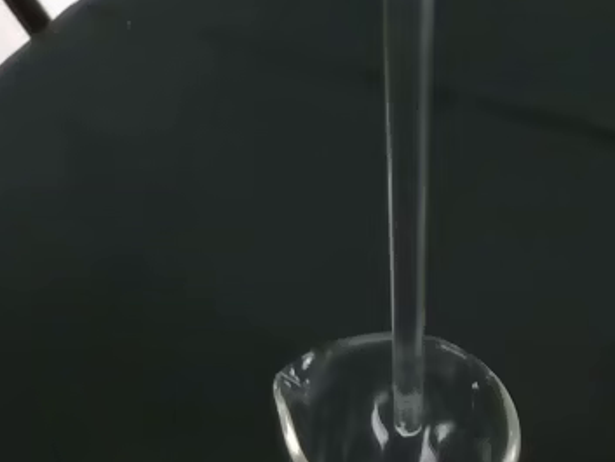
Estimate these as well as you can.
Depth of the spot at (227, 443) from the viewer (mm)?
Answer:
around 422 mm
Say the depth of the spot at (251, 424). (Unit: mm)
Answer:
around 429 mm
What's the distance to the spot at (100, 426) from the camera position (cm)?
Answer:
around 42.9 cm
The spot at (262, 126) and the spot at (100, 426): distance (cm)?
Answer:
around 20.9 cm
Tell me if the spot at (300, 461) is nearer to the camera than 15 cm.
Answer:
no
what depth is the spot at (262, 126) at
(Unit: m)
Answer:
around 0.576 m
